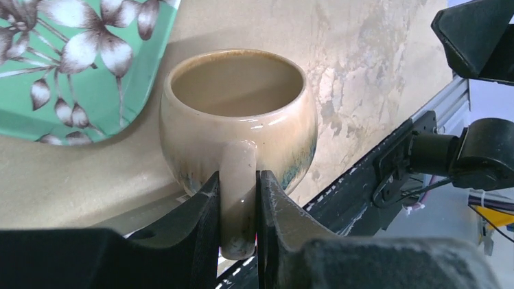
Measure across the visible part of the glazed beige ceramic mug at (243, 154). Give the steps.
Real size ≈ 9.0 cm
Endpoints: (164, 154), (313, 154)
Size in pixels = 313 - 164 = 149 px
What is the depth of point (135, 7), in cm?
19.8
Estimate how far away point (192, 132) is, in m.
0.152
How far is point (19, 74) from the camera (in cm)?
16.2
